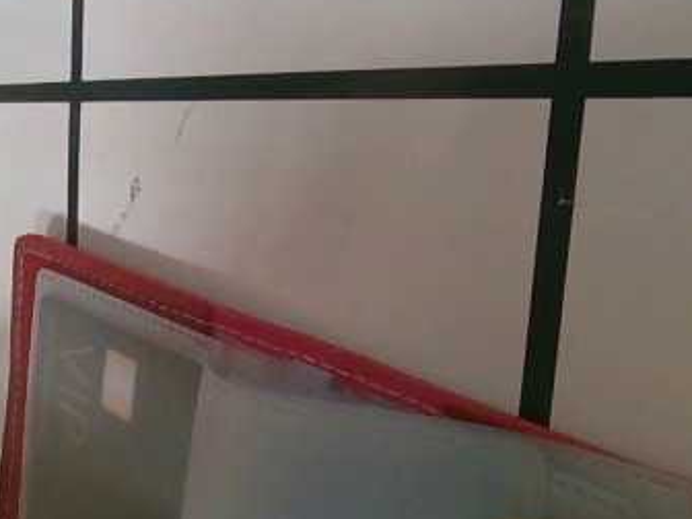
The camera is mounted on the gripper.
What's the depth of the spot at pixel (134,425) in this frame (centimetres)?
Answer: About 13.6 centimetres.
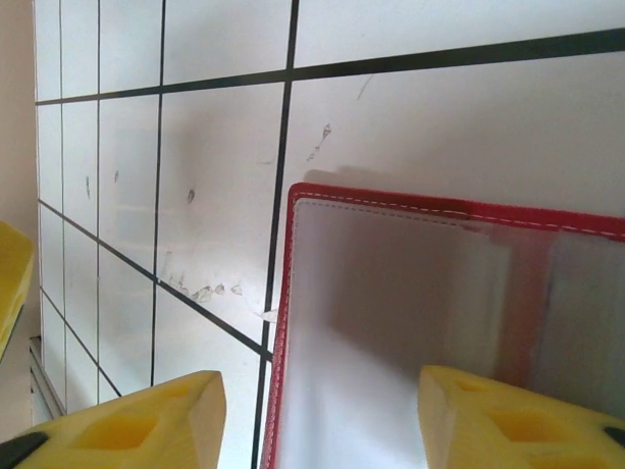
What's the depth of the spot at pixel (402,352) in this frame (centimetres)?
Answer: About 9.9 centimetres.
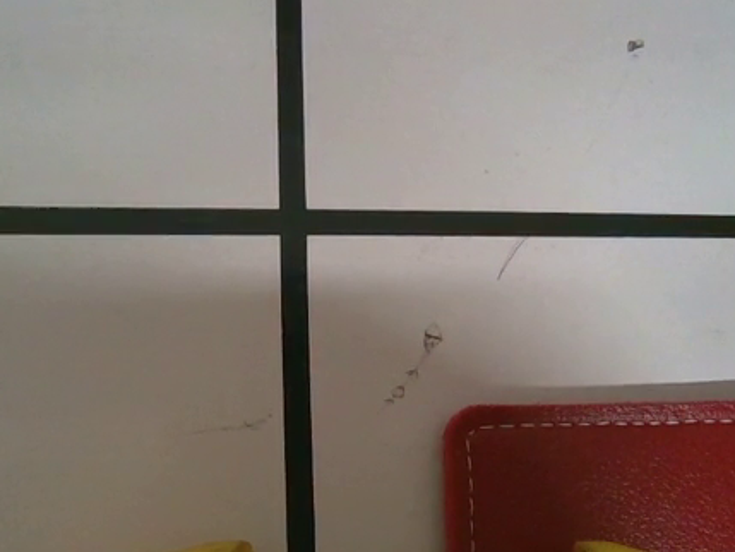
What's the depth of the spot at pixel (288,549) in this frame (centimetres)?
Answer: About 9.3 centimetres.
